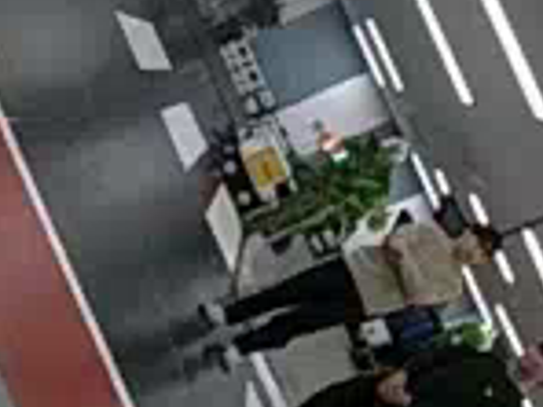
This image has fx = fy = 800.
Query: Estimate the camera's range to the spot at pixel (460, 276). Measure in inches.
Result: approximately 200.5 in
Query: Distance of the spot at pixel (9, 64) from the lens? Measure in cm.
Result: approximately 337.4 cm
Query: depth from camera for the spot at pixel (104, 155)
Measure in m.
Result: approximately 4.366 m
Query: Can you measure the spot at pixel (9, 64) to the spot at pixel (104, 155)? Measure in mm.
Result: approximately 1079 mm
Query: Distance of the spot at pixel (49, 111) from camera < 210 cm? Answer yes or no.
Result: no
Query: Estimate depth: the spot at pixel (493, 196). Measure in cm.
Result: approximately 1004.8 cm
